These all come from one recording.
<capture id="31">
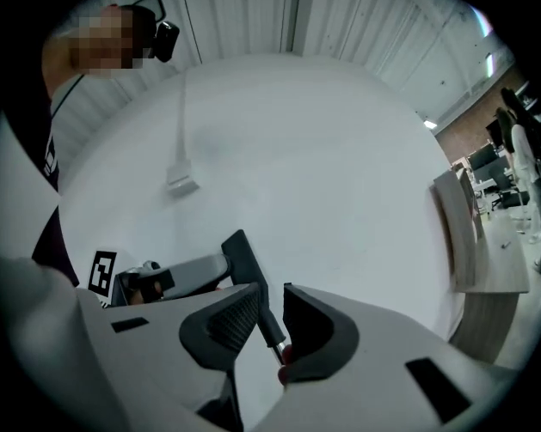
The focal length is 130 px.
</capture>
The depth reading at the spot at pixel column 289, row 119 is 43.9 cm.
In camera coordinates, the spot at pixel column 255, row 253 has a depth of 32.6 cm.
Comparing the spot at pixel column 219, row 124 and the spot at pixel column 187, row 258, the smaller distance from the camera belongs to the spot at pixel column 187, row 258.
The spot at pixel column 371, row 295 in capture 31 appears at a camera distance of 30.3 cm.
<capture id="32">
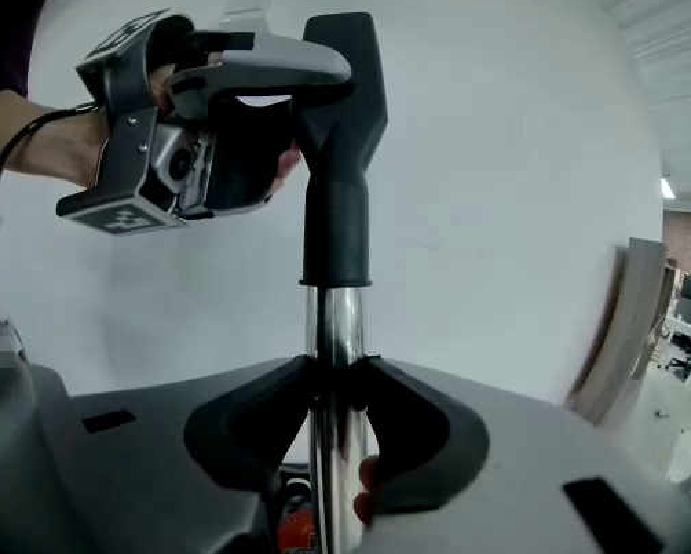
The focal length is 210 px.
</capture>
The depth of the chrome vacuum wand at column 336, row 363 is 9.7 cm.
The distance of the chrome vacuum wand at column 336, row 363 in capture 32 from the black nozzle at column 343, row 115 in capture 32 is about 12.7 cm.
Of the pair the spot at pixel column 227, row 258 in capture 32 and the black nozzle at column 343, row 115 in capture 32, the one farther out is the spot at pixel column 227, row 258 in capture 32.
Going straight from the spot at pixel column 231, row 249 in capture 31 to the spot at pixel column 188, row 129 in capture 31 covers 50.7 cm.
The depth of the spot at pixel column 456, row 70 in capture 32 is 23.7 cm.
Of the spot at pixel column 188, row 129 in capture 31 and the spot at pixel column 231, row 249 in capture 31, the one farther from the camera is the spot at pixel column 188, row 129 in capture 31.
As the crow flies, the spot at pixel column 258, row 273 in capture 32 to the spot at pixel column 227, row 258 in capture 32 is 5.6 cm.
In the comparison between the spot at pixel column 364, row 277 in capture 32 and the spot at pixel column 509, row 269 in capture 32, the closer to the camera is the spot at pixel column 364, row 277 in capture 32.
